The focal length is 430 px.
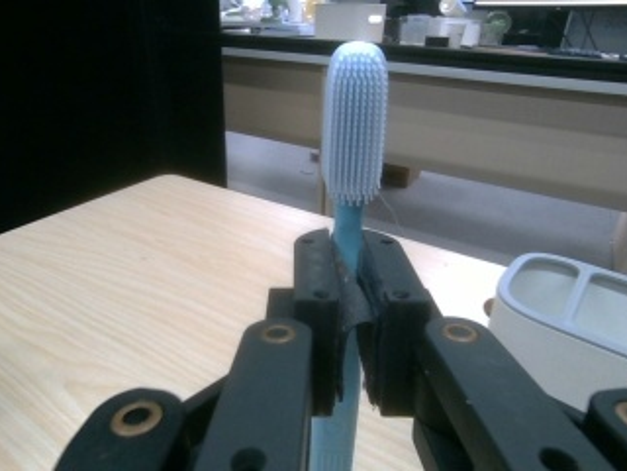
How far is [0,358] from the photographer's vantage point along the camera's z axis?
33.0 cm

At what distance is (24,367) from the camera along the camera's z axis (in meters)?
0.32

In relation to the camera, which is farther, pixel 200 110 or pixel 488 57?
pixel 200 110

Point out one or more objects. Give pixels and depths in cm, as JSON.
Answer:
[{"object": "holder", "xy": [616, 316], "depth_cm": 25.8}, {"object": "light blue toothbrush", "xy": [355, 128], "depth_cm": 8.6}]

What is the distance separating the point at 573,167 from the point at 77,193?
1661mm

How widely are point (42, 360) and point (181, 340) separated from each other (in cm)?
10.7

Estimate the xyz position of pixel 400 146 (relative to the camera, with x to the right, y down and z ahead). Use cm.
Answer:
(35.2, -36.2, 173.5)

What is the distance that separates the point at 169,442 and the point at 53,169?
4.882 feet

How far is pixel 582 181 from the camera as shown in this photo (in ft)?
4.75

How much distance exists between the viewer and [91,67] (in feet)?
4.31

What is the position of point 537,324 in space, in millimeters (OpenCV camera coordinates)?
(111, 44, 213)

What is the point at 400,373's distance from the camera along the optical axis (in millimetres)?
77

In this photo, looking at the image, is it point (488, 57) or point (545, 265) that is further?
point (488, 57)

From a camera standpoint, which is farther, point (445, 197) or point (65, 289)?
point (445, 197)

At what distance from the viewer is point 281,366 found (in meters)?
0.06

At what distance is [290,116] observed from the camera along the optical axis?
6.101 feet

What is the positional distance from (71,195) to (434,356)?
1547mm

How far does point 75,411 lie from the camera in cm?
28.9
